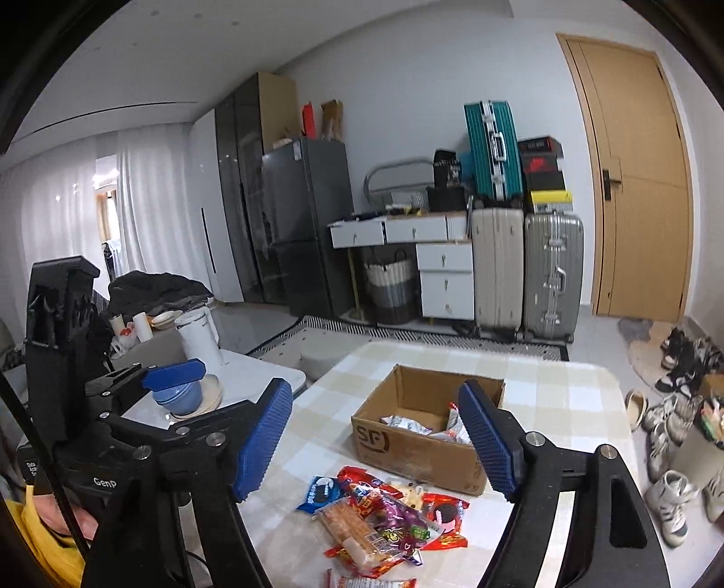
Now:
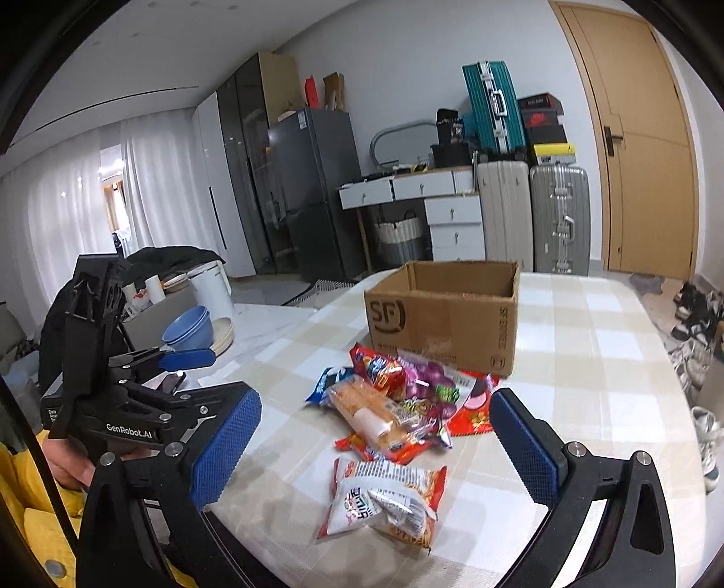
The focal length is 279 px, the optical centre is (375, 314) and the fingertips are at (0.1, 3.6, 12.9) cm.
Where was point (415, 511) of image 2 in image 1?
out of view
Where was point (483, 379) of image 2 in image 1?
[454, 505]
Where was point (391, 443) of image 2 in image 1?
[373, 565]
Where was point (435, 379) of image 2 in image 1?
[411, 519]
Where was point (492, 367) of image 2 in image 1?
[465, 489]
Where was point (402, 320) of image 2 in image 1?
[387, 446]
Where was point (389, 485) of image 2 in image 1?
out of view
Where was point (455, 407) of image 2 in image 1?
[426, 542]
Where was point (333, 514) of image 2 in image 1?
out of view
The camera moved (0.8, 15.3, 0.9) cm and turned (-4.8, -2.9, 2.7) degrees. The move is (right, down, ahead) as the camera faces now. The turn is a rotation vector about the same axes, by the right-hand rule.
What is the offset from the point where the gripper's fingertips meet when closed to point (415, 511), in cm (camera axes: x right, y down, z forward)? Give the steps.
Same point in image 1: out of view, so can't triangulate
Estimated depth ≈ 17.1 cm
Right of the camera ≈ 3.0 cm
Down from the camera ≈ 15.0 cm
From the fingertips = (right, down, depth) - fingertips = (3.0, 15.0, 17.1) - (0.1, 3.6, 12.9) = (2.9, 11.4, 4.2) cm
Between the fingers? no
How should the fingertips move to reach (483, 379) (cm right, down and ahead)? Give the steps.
Same point in image 1: (454, 505)
Lens distortion: too large to triangulate
Estimated depth ≈ 30.8 cm
Right of the camera ≈ 12.8 cm
Down from the camera ≈ 7.7 cm
From the fingertips = (right, down, depth) - fingertips = (12.8, 7.7, 30.8) - (0.1, 3.6, 12.9) = (12.7, 4.1, 17.9) cm
Between the fingers? no
